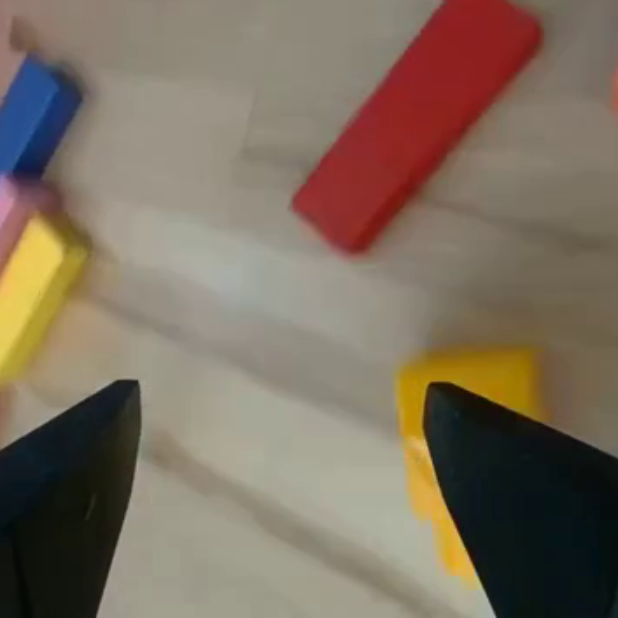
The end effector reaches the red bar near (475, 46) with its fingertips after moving 5 centimetres to the right, 7 centimetres up and 6 centimetres forward.
